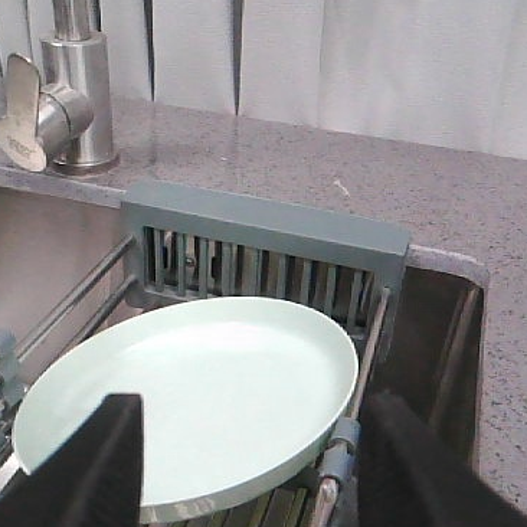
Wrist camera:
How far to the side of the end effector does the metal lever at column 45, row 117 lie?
Left 127 mm
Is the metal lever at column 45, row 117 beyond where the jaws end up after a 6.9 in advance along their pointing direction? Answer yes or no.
Yes
